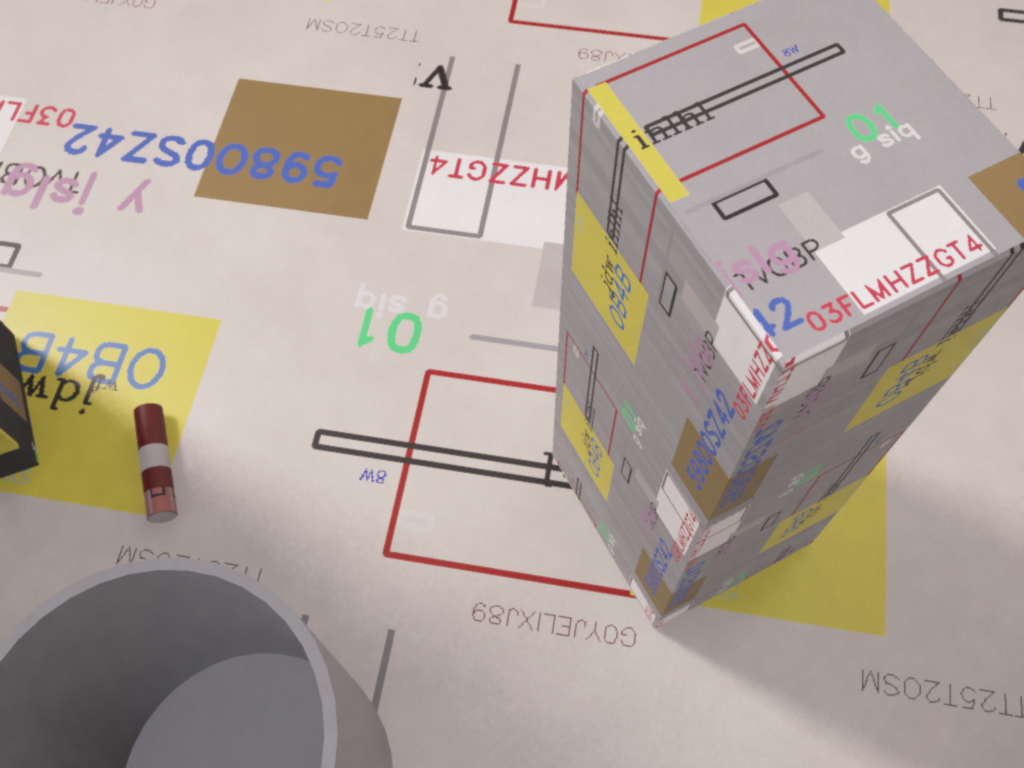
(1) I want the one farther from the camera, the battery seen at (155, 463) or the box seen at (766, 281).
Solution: battery
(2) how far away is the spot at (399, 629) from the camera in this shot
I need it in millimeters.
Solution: 340
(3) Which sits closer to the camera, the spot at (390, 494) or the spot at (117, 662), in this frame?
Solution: spot at (117, 662)
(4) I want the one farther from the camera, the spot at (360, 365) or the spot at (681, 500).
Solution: spot at (360, 365)
